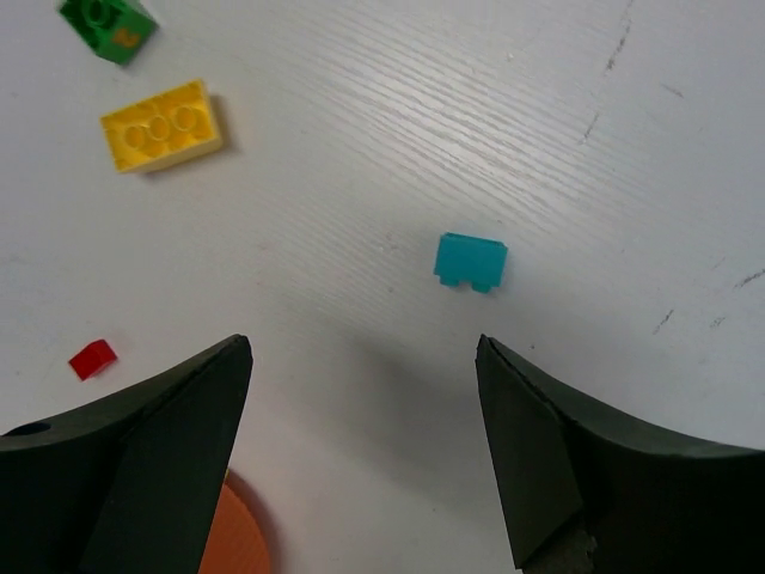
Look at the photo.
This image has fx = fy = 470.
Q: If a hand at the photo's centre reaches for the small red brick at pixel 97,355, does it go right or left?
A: Left
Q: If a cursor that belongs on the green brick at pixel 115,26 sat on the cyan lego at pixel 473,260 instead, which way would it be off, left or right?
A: Right
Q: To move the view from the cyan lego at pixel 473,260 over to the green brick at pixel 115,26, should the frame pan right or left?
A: Left
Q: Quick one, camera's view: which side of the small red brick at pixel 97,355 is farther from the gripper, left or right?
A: Left
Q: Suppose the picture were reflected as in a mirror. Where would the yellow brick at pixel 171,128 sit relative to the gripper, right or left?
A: Right
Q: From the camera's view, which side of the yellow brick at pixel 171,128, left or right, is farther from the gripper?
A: Left
